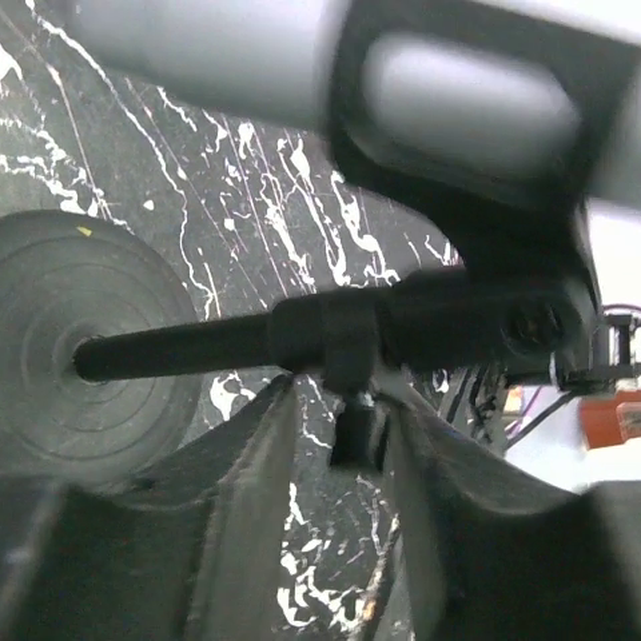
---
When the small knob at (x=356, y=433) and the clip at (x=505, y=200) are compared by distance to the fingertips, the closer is the small knob.
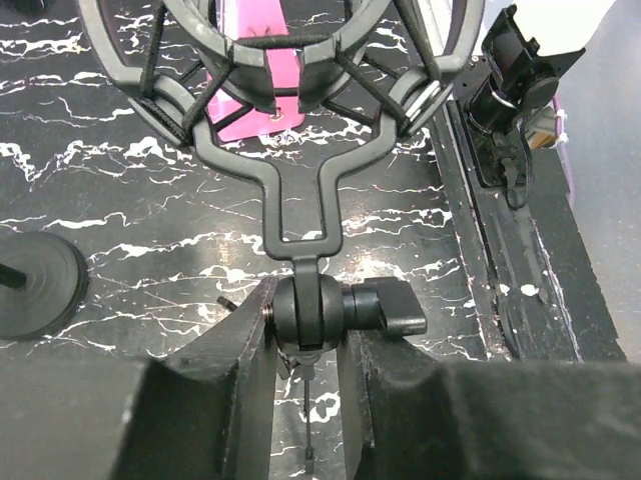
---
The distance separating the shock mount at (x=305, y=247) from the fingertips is 45 mm.
